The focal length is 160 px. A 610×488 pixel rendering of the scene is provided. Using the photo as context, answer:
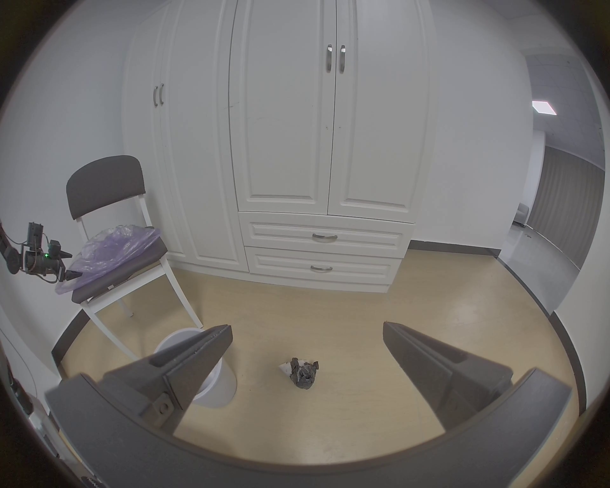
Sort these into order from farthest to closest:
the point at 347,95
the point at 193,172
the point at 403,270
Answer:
the point at 403,270
the point at 193,172
the point at 347,95

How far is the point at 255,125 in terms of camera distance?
52.3 centimetres

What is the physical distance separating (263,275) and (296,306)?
0.849 feet

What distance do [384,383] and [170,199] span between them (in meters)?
1.31

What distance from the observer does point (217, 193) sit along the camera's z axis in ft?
2.22

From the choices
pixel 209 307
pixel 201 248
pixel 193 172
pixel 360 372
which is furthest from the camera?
pixel 201 248

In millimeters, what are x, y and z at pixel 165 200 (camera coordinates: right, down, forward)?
(-767, -239, 722)

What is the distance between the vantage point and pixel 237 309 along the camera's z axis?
773mm

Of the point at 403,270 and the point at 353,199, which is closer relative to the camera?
the point at 353,199

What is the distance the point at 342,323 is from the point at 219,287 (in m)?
0.72

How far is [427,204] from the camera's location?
110.3cm

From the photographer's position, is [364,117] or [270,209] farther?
[270,209]

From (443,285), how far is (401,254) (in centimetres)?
58.3

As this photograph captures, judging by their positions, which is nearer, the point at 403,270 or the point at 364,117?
the point at 364,117

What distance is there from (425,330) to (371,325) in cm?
29.4

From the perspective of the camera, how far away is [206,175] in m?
0.64

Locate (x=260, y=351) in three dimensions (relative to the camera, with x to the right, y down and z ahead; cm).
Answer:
(-18.4, 44.2, 59.5)

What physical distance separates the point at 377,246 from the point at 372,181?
0.29m

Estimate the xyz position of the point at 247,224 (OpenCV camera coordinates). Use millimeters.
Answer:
(-264, -93, 741)

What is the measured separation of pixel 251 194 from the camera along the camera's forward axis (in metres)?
0.67

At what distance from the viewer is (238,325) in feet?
2.28

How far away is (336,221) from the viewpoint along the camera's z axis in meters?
0.68

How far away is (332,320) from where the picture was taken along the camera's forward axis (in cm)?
74.2
